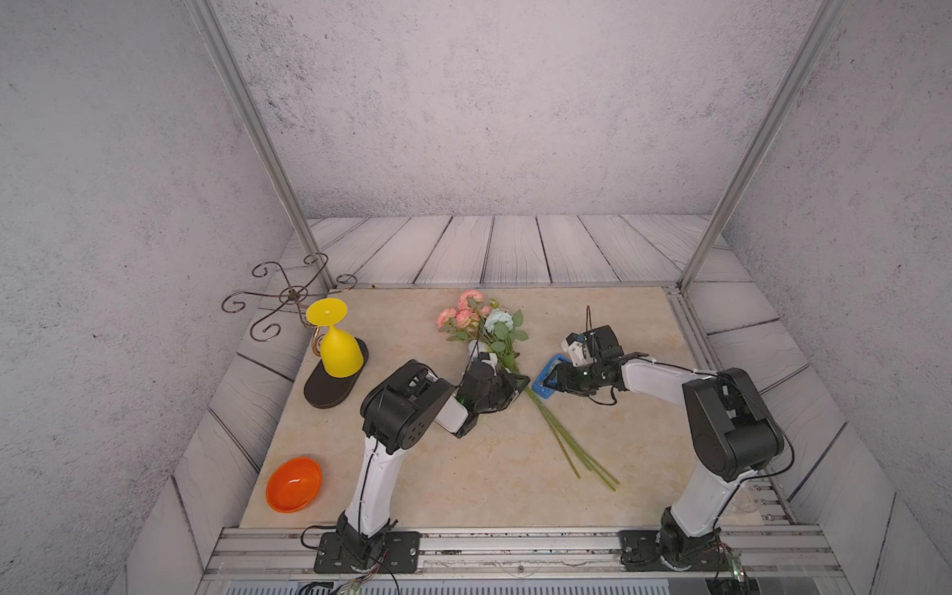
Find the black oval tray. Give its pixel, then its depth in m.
(313, 380), 0.992 m
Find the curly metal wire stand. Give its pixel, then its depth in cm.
(297, 295), 78.3 cm
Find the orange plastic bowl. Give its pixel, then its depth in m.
(295, 484), 0.815 m
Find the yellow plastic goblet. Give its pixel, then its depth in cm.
(341, 356), 78.1 cm
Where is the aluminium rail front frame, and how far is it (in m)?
(452, 562), 0.738 m
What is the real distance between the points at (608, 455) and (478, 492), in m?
0.312
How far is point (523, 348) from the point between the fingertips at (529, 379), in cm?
11.6
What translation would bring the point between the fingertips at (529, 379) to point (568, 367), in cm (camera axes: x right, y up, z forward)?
7.8, 4.7, -10.8
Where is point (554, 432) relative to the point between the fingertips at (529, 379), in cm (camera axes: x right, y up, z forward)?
5.0, -11.4, -7.7
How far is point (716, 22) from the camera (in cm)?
74.2
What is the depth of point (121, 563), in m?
0.563
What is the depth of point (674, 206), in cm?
105.9
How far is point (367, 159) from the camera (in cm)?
95.6
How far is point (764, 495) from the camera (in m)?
0.837
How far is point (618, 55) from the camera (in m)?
0.788
